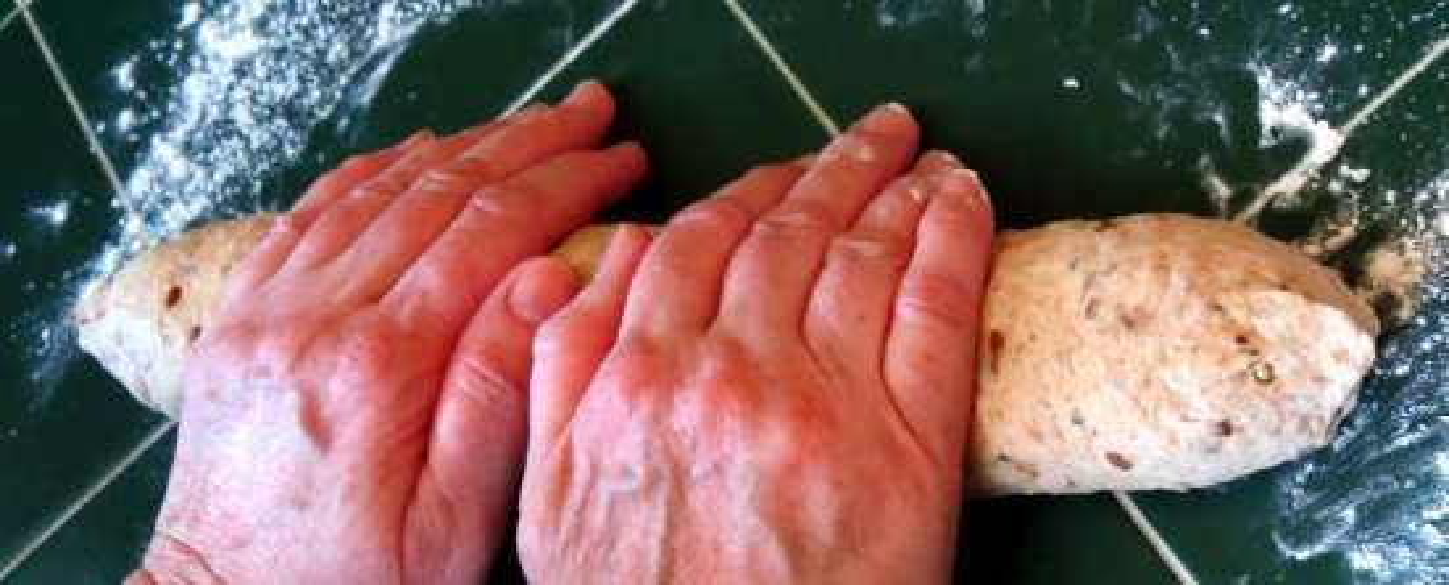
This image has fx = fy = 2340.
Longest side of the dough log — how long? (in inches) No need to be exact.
11 inches.
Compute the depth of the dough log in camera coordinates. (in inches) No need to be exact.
21 inches.
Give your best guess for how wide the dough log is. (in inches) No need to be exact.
2 inches.
